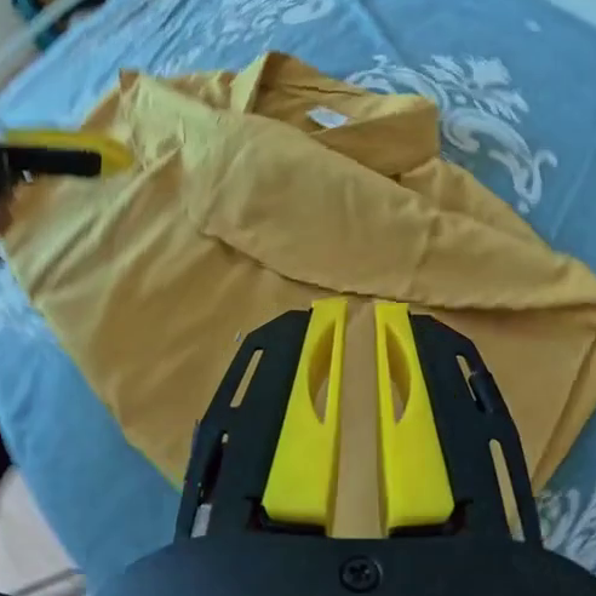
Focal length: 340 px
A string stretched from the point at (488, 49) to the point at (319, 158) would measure 0.40 metres.
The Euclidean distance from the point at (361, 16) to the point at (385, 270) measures 0.54 metres.
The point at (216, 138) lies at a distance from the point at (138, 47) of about 0.57 metres.
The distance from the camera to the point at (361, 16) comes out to 0.51 metres.
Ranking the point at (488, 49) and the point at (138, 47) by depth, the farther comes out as the point at (138, 47).
